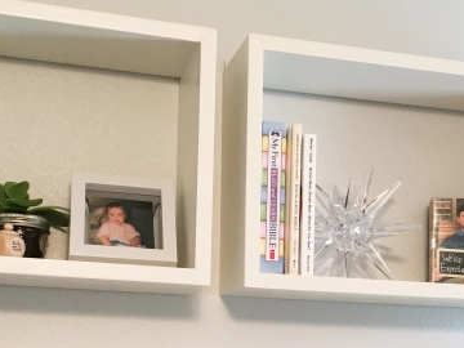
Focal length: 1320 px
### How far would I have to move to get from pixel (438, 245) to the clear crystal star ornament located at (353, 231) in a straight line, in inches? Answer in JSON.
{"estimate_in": 4.5}

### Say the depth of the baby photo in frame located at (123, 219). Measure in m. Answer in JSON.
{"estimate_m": 1.628}

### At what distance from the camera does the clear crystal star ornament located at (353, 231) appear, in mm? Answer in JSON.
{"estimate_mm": 1746}

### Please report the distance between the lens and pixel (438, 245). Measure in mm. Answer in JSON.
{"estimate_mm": 1755}

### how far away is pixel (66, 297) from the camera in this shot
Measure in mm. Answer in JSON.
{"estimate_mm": 1669}

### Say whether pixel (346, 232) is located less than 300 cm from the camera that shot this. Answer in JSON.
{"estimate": true}

